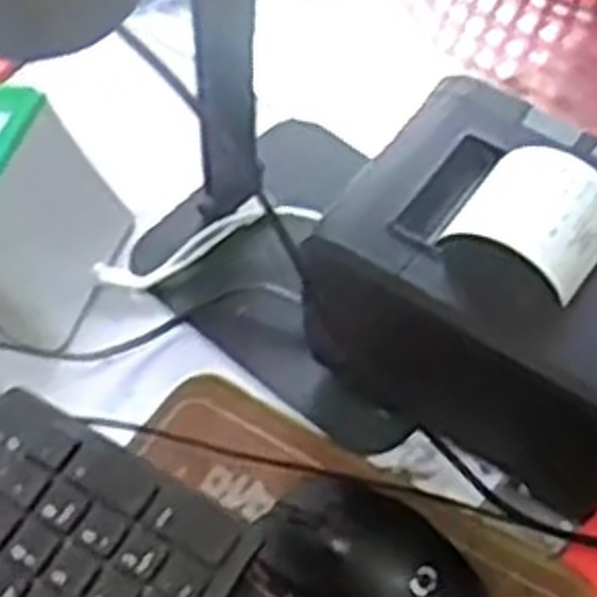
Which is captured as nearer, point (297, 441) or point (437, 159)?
point (437, 159)

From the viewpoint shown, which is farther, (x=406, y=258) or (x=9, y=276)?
(x=9, y=276)

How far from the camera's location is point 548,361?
529mm

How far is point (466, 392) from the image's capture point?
2.035 ft

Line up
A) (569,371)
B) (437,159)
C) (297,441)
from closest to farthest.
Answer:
1. (569,371)
2. (437,159)
3. (297,441)

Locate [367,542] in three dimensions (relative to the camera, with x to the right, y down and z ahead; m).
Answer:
(0.033, 0.115, 0.597)

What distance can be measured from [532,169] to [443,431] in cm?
14.5

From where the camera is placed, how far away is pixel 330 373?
2.184ft

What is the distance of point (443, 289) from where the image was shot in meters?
0.55

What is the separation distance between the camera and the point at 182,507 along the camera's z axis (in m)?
0.50

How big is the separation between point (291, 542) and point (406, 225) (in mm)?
159

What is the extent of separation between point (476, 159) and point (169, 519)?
8.68 inches

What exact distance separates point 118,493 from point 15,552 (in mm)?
45

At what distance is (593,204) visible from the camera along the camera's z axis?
549mm

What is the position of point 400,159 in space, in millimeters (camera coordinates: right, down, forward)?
(47, -64, 592)

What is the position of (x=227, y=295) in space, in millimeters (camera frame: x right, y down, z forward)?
(-40, -1, 727)

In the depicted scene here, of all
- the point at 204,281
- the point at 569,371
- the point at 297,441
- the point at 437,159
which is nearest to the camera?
the point at 569,371

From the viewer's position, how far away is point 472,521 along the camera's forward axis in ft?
2.02

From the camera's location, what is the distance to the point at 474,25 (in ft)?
3.09

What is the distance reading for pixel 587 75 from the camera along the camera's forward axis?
3.000ft

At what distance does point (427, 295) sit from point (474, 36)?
0.44 meters

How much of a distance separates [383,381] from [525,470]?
0.273 feet

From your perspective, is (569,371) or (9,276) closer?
(569,371)
